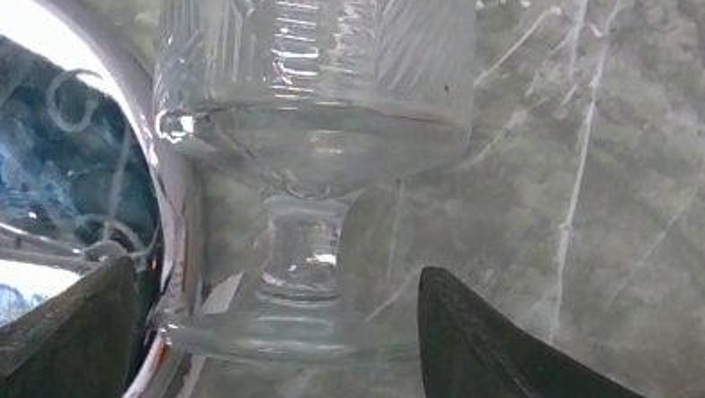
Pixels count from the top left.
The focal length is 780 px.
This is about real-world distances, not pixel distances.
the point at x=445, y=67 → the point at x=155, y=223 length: 7.3 cm
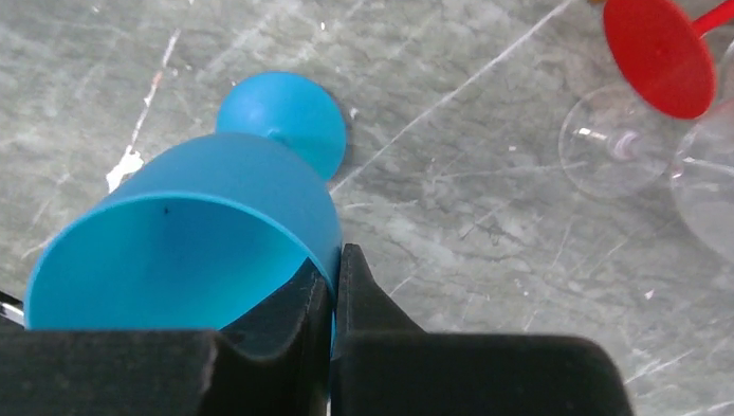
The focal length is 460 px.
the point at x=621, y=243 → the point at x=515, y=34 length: 14.8 cm
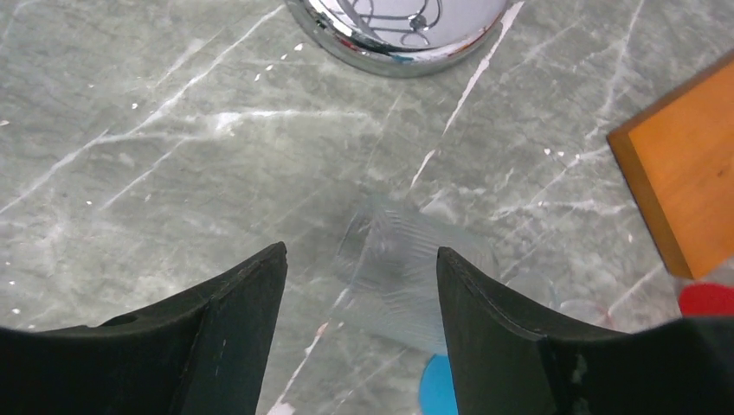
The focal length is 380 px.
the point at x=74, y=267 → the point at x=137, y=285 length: 3.3 cm
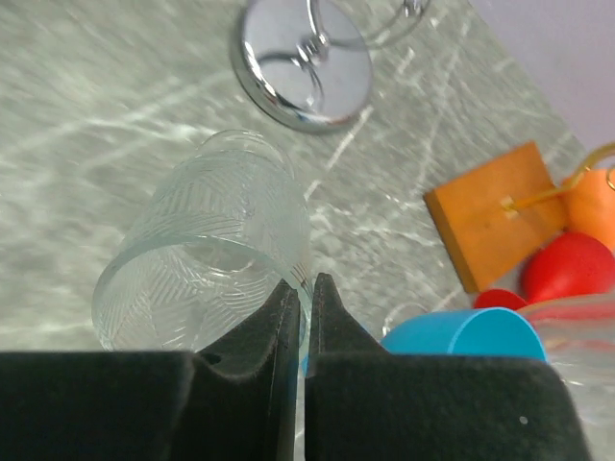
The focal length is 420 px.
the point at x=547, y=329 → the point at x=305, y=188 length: 25.5 cm
